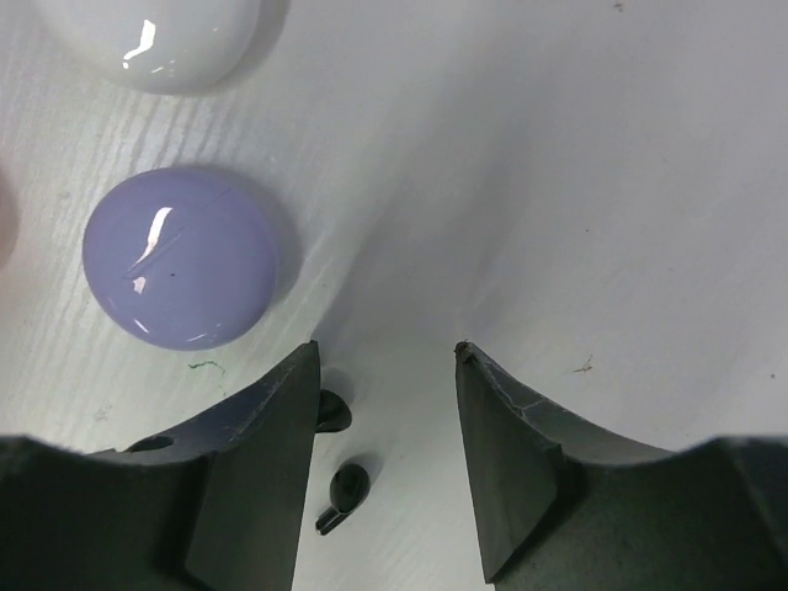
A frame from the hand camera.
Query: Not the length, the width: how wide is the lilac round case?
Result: 4.7 centimetres
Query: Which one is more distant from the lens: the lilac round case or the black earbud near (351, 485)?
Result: the black earbud
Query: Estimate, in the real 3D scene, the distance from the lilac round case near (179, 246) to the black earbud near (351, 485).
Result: 9.5 centimetres
